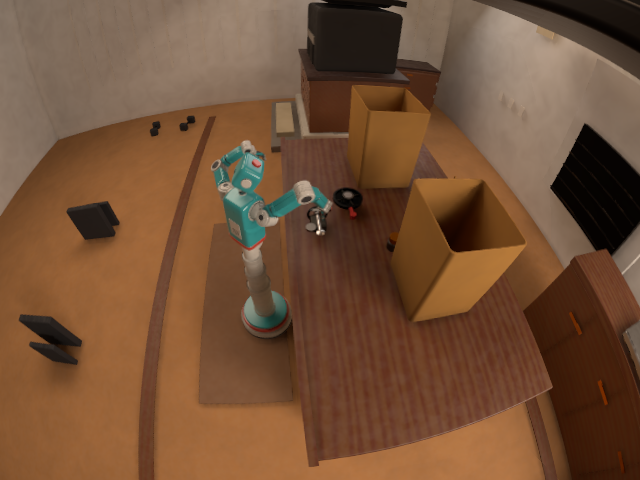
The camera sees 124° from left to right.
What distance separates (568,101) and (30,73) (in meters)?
9.055

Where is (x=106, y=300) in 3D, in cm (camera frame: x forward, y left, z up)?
(228.3, 205.9, -58.4)

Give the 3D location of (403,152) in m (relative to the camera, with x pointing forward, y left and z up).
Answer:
(1.745, -0.524, 0.550)

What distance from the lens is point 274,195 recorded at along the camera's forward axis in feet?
10.771

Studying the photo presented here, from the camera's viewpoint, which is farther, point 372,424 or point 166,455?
point 166,455

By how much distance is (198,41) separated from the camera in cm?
401.8

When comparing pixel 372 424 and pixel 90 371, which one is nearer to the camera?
pixel 372 424

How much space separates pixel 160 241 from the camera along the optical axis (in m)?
2.787

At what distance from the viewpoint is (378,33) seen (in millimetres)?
2888

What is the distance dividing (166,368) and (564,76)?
499.5 cm

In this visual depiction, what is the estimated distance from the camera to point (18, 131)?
326.8 cm

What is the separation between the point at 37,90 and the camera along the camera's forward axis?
357.0 cm

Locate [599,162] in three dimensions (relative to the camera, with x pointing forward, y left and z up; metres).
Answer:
(1.841, -2.672, 0.741)

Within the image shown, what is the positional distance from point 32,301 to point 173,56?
14.729ft

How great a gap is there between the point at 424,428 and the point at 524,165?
12.267 feet

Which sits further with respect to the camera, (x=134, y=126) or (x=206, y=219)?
(x=134, y=126)

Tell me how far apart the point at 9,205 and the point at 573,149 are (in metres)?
8.369

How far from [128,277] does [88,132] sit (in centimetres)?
460.2

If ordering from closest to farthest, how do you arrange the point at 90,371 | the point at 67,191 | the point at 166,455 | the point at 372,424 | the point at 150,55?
1. the point at 372,424
2. the point at 166,455
3. the point at 90,371
4. the point at 67,191
5. the point at 150,55

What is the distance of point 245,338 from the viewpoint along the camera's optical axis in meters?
2.158

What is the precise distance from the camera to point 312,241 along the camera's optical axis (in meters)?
1.635

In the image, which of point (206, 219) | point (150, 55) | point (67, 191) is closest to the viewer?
point (206, 219)

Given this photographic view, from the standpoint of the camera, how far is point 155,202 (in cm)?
317.9
